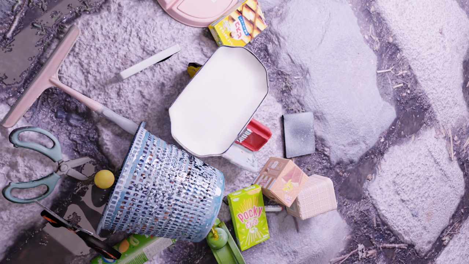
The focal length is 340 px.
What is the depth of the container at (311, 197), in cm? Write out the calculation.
Edges: (286, 206), (336, 206)
Physical size across the view: about 13.7 cm
Size in the image = 336 - 286 = 50 px
Distance from the camera = focal length * physical size / size in the image = 340 * 13.7 / 50 = 93.2 cm
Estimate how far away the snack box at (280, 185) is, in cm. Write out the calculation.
Edges: (262, 167), (299, 192)
Physical size across the view: about 11.5 cm
Size in the image = sqrt((299 - 262)^2 + (192 - 167)^2) = 45 px
Distance from the camera = focal length * physical size / size in the image = 340 * 11.5 / 45 = 86.9 cm
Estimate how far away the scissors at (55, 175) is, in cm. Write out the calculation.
Edges: (2, 193), (90, 159)
Physical size across the view: about 18.9 cm
Size in the image = sqrt((90 - 2)^2 + (193 - 159)^2) = 94 px
Distance from the camera = focal length * physical size / size in the image = 340 * 18.9 / 94 = 68.4 cm
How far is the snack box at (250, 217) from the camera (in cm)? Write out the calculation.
Edges: (243, 188), (255, 244)
Physical size across the view: about 14.6 cm
Size in the image = sqrt((255 - 243)^2 + (244 - 188)^2) = 57 px
Distance from the camera = focal length * physical size / size in the image = 340 * 14.6 / 57 = 87.1 cm
